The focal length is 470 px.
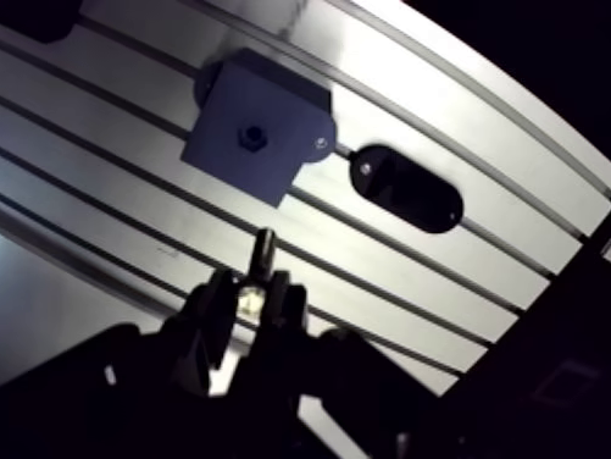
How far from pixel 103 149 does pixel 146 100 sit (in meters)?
0.066

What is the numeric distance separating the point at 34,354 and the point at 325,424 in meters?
0.361

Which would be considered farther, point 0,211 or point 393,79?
point 0,211

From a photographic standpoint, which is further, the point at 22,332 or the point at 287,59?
the point at 22,332

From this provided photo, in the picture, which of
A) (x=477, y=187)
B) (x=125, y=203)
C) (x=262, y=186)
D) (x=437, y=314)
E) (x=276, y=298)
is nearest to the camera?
(x=276, y=298)

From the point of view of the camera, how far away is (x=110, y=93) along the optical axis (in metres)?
0.357

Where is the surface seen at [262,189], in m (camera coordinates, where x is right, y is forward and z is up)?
(-0.028, 0.308, 0.026)

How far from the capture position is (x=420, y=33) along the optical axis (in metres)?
0.316

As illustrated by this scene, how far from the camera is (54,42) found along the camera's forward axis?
32.8 centimetres

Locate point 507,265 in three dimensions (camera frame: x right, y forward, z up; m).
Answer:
(0.189, 0.407, -0.033)

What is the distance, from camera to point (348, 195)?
38.3 cm

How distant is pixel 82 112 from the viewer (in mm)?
359

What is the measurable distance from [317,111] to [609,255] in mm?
1648

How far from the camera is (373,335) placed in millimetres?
461

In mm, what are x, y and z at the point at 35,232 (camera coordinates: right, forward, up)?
(-275, 420, -1)

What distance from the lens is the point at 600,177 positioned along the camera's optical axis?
0.358 meters

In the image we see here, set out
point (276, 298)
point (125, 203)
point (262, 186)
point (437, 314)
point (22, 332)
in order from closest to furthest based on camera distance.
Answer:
point (276, 298), point (262, 186), point (125, 203), point (437, 314), point (22, 332)

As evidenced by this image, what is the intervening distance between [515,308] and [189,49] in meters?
0.389

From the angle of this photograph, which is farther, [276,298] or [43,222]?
[43,222]

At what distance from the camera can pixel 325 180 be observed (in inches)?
14.86

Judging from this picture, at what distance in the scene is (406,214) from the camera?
1.211 ft

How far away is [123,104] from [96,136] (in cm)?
3.7

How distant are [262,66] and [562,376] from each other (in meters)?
2.031
